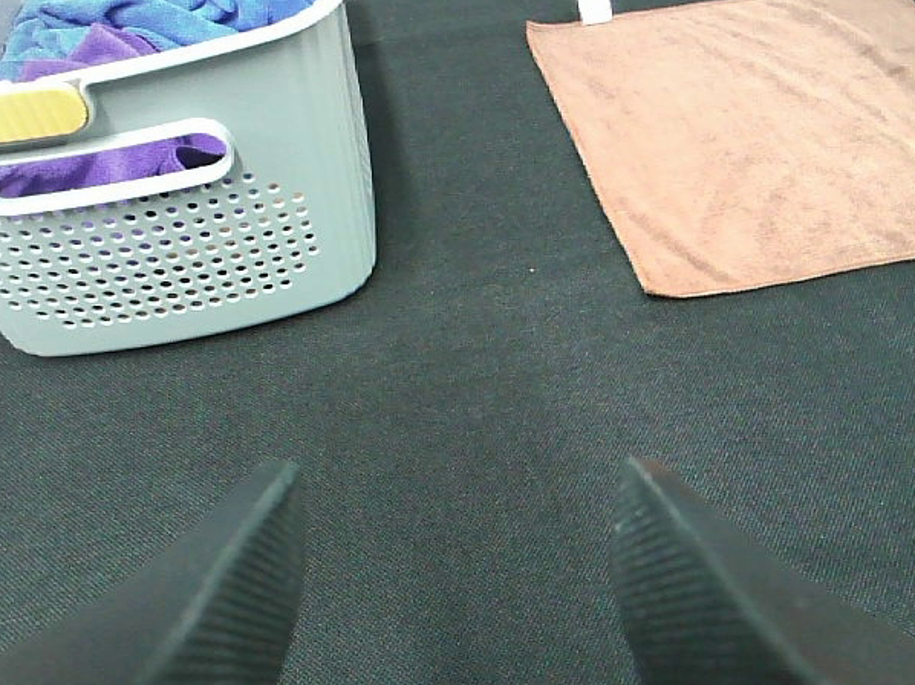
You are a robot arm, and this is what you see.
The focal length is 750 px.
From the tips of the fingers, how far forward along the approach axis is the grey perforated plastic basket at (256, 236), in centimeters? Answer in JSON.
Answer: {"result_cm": 29.6}
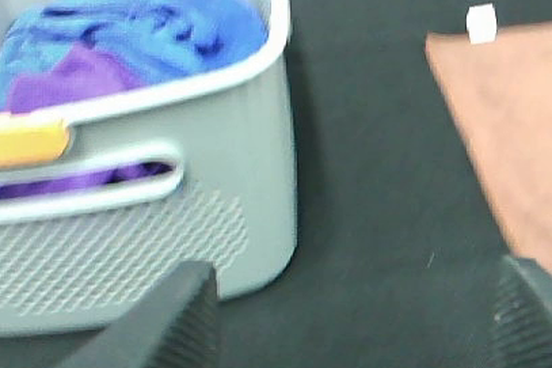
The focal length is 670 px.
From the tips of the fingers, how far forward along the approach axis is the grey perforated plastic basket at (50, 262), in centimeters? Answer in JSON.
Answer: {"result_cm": 25.5}
